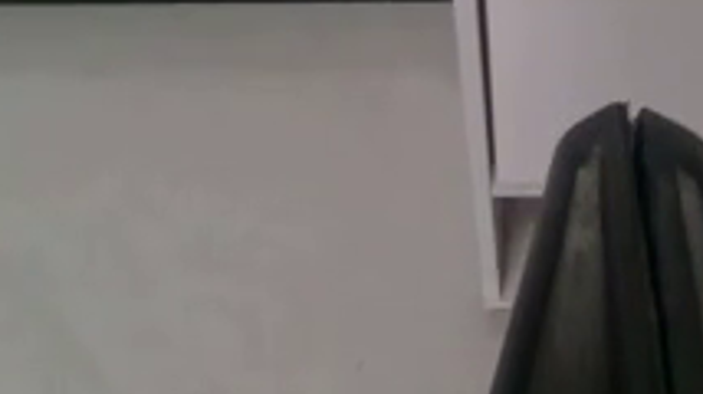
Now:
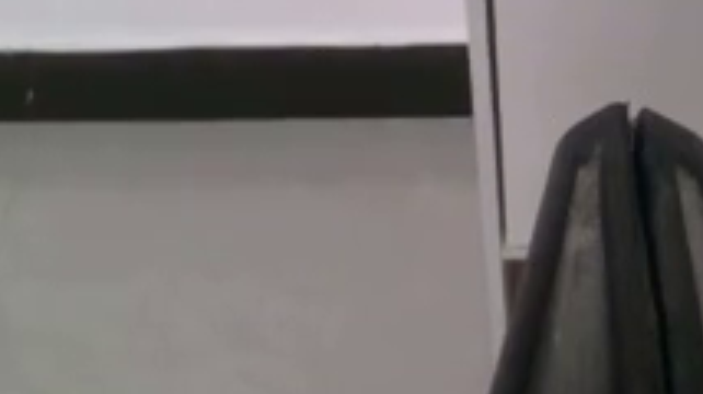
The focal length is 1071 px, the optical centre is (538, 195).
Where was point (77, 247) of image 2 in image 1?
[26, 154]
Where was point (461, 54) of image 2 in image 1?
out of view
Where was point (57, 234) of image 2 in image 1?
[4, 139]
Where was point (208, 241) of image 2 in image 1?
[170, 147]
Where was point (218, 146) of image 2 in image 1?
[178, 35]
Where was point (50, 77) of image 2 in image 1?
out of view
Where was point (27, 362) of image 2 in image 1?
out of view
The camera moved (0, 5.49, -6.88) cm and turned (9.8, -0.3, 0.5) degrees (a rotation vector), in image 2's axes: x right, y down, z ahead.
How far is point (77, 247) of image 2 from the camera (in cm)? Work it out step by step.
Match in image 1: (26, 154)
Lens distortion: small
Without the rotation = (26, 154) rotated by (-9.8, 0.3, -0.5) degrees = (29, 342)
Disparity in y = 342 - 247 = 95 px
Pixels from centre = 342 - 195 = 147 px
Depth = (focal length × move down - pixels from centre × move ahead) / disparity = (1071 × 5.49 - 147 × (-6.88)) / 95 = (5879.79 - (-1011.36)) / 95 = 6891.15 / 95 = 72.5 cm
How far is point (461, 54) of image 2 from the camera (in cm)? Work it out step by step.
Match in image 1: out of view, so can't triangulate
Estimated depth ≈ 77.5 cm
